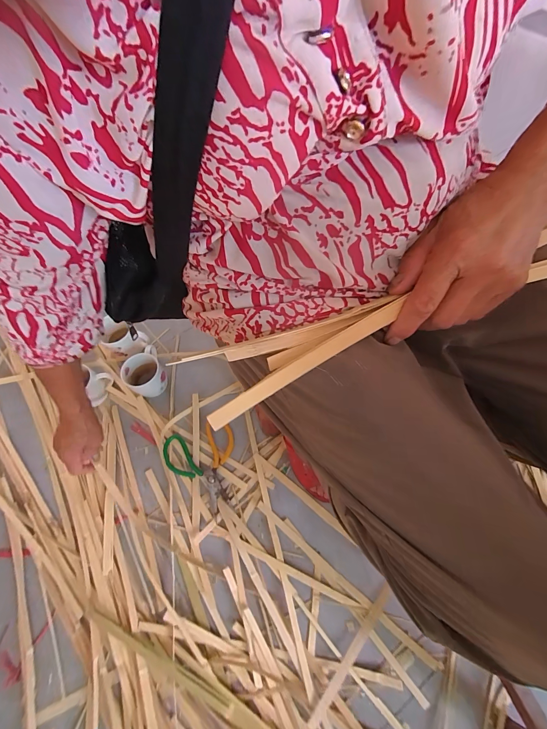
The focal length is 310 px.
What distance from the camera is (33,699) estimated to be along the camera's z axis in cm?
48.3

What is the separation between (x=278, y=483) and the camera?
0.618m

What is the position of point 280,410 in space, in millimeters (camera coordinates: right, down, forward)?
(6, 42, 281)

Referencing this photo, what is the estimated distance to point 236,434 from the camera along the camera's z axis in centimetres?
66.3

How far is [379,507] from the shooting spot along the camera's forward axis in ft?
0.747

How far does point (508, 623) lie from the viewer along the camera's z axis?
7.66 inches

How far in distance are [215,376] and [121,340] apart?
0.736 feet

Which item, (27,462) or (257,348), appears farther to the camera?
(27,462)

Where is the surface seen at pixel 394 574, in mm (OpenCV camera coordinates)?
(99, 173, 253)

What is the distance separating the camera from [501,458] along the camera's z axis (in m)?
0.240

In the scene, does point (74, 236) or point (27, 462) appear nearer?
point (74, 236)

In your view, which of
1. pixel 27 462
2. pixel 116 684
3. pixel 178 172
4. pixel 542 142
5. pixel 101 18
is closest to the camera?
pixel 101 18

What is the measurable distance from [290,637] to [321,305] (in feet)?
1.847

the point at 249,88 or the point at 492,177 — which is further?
the point at 492,177

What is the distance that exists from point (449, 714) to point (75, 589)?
634mm

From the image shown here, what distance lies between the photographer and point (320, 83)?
15.7cm

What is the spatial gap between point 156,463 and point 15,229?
0.536 metres

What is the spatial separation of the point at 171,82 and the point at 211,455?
23.61 inches

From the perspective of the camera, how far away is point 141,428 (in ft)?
2.185

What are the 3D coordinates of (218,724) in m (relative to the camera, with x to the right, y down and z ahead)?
(-0.085, 0.552, 0.470)

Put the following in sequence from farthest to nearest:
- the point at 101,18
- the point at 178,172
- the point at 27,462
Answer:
the point at 27,462, the point at 178,172, the point at 101,18

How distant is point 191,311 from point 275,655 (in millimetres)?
568

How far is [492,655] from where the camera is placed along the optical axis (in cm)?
20.8
